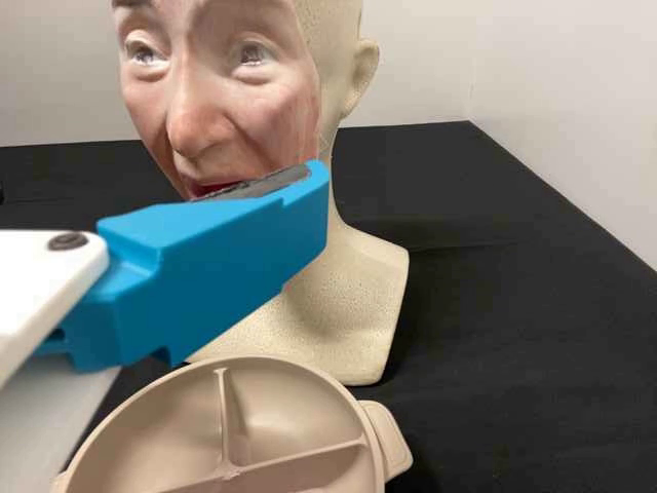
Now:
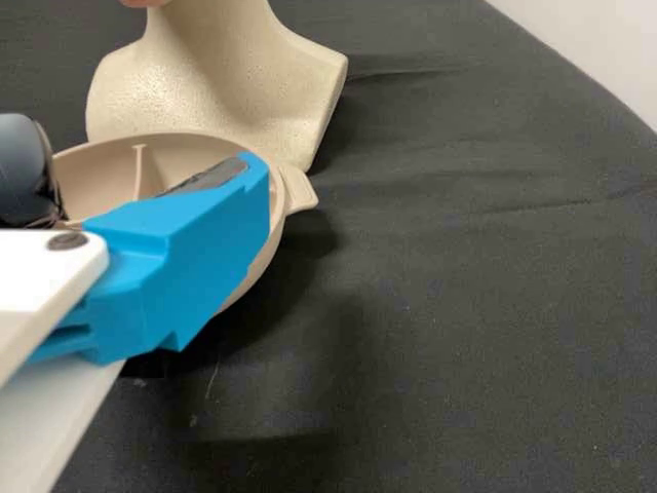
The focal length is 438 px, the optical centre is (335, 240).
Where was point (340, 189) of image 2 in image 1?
[417, 405]
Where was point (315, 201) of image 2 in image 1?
[410, 460]
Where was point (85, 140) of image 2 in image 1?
hidden
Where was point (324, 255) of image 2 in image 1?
out of view
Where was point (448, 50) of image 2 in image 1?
[491, 217]
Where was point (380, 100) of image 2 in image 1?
[436, 280]
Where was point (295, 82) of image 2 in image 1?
[366, 292]
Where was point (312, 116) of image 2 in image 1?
[384, 326]
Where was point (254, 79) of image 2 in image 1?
[327, 292]
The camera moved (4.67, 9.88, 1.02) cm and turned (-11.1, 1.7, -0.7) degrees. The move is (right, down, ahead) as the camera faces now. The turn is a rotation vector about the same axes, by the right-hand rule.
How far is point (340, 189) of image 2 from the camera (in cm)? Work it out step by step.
Same point in image 1: (417, 405)
Lens distortion: small
Without the rotation = (417, 405) rotated by (11.1, -1.7, 0.7) degrees = (398, 314)
Parallax in y = 314 − 189 = 125 px
Pixels from centre = 314 − 240 = 74 px
Depth = (focal length × move down − pixels from centre × move ahead) / parallax = (438 × 9.88 − 74 × 1.02) / 125 = (4327.44 − 75.48) / 125 = 4251.96 / 125 = 34.0 cm
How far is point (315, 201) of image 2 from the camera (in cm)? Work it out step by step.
Same point in image 1: (410, 460)
Lens distortion: small
Without the rotation = (410, 460) rotated by (11.1, -1.7, 0.7) degrees = (390, 362)
Parallax in y = 362 − 201 = 161 px
Pixels from centre = 362 − 240 = 122 px
Depth = (focal length × move down − pixels from centre × move ahead) / parallax = (438 × 9.88 − 122 × 1.02) / 161 = (4327.44 − 124.44) / 161 = 4203 / 161 = 26.1 cm
